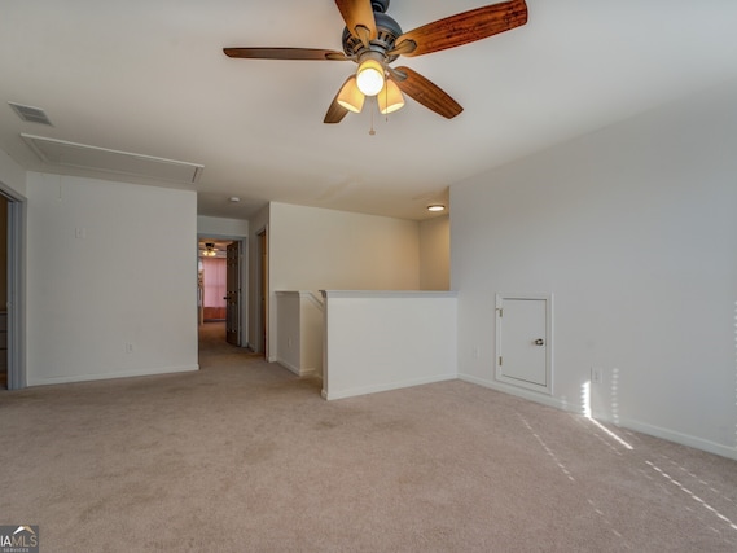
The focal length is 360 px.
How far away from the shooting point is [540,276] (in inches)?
130

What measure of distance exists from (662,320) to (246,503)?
2.88m

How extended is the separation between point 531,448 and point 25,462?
313cm

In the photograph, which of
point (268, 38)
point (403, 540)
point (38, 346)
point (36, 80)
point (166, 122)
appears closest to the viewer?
point (403, 540)

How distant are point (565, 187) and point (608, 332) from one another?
4.15 feet

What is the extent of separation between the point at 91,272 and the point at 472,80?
4.50 metres

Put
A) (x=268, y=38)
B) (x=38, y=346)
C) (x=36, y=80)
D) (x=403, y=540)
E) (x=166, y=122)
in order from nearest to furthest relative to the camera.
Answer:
(x=403, y=540) < (x=268, y=38) < (x=36, y=80) < (x=166, y=122) < (x=38, y=346)

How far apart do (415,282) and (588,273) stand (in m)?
3.74

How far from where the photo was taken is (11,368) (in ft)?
12.3

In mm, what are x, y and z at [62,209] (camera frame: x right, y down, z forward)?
(-3445, -759, 4055)

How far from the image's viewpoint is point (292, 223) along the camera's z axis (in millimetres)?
5311

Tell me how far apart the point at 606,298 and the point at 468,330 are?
1.53 m

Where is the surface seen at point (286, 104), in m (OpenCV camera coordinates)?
(-0.56, -1.17, 2.44)

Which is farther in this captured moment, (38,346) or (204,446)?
(38,346)

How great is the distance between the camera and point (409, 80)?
5.91ft

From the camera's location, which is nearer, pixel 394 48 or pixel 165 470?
pixel 394 48

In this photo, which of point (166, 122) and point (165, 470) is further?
point (166, 122)

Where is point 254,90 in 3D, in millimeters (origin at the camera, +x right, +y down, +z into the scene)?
(-722, -1181, 2272)

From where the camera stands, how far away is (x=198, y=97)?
2366mm

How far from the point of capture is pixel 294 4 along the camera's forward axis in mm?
1594

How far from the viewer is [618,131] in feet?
8.96

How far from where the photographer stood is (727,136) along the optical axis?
7.33 feet

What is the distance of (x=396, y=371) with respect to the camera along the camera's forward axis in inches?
149
